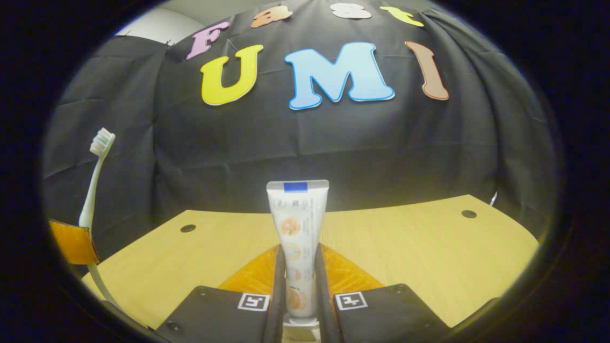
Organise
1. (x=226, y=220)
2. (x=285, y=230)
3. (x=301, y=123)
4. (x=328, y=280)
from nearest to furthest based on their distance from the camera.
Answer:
(x=328, y=280), (x=285, y=230), (x=226, y=220), (x=301, y=123)

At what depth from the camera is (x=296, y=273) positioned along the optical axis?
0.11m

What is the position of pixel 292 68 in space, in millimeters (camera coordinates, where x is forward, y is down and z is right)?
(507, -413, -40)

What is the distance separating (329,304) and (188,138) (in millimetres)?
776

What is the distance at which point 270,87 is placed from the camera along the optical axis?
20.79 inches

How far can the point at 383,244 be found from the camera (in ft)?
0.83

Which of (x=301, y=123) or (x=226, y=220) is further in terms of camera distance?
(x=301, y=123)

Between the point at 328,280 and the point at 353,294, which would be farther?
the point at 328,280

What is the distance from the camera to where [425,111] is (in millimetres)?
428

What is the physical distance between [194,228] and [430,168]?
0.73 m

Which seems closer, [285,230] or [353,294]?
[353,294]

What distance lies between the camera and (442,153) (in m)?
0.44

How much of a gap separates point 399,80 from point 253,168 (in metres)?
0.60

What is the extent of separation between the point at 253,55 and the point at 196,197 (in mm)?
718

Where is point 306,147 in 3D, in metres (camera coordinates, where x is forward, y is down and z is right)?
(0.526, -0.083, 0.004)

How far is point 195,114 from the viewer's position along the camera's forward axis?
58.4 cm

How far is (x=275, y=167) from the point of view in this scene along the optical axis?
0.55 m

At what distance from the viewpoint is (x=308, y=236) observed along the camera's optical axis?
0.379 ft

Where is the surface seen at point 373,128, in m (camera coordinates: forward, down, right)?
(0.475, -0.147, 0.206)

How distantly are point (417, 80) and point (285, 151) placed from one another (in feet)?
1.78

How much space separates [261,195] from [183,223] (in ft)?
0.94

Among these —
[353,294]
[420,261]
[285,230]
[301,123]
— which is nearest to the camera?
[353,294]

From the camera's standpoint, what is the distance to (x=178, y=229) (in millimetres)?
349
